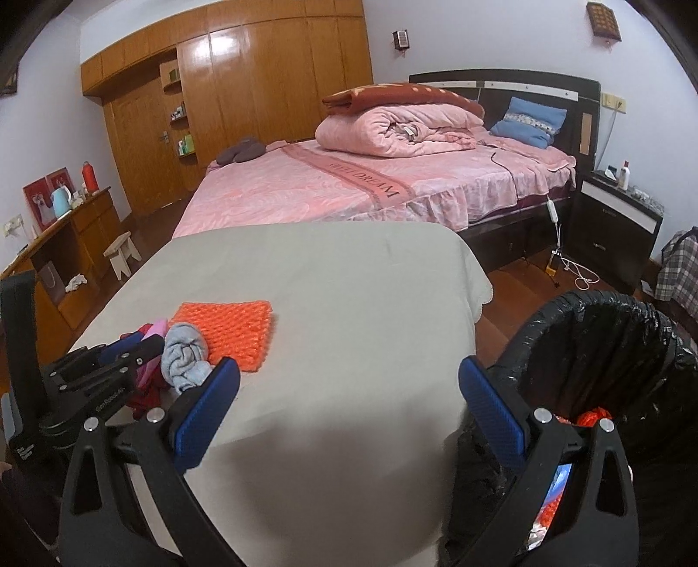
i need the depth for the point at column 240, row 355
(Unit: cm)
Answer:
21.0 cm
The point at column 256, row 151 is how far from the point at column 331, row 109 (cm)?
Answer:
68.2 cm
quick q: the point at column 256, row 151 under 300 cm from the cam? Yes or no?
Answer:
yes
